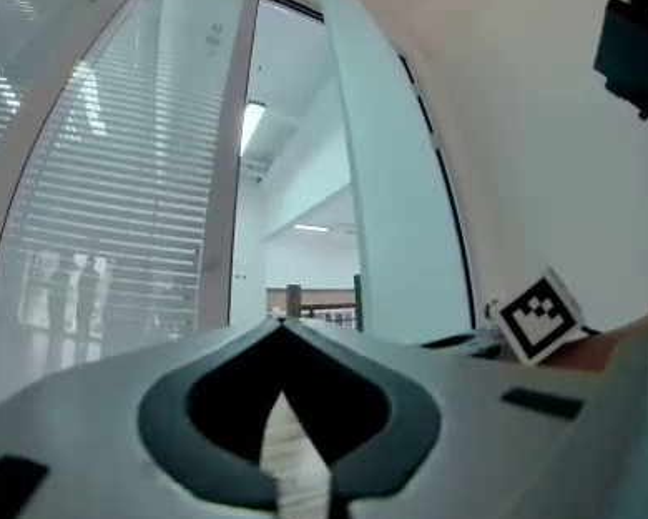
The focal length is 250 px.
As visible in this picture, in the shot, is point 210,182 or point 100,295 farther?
point 210,182

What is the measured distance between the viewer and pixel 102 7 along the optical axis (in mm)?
305

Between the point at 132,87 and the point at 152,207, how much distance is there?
1.048ft

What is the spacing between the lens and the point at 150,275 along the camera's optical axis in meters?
0.403

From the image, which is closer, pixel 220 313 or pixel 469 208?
pixel 220 313

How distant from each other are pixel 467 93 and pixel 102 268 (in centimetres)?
143.5

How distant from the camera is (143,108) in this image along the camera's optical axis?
15.87 inches

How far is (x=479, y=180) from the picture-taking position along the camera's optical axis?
93.9 centimetres

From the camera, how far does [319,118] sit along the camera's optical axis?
9.558 ft

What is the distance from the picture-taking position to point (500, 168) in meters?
0.868

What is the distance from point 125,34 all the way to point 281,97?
2.883 meters

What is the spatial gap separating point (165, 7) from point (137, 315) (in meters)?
0.906

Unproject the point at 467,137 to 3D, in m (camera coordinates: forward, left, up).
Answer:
(0.955, -0.651, 0.496)

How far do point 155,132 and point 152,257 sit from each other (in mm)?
279

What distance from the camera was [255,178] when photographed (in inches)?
167.47

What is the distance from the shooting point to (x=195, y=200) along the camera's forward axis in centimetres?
46.2

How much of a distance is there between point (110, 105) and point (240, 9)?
0.652 meters

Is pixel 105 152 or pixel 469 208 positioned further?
pixel 469 208

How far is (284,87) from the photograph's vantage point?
2.658m

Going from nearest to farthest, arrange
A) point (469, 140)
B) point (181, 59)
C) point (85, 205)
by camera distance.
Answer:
point (85, 205)
point (181, 59)
point (469, 140)

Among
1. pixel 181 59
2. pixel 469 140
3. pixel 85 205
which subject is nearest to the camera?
pixel 85 205

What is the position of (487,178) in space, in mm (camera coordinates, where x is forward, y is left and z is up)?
(911, -675, 290)

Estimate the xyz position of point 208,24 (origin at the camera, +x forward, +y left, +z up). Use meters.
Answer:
(0.509, 0.352, 0.735)
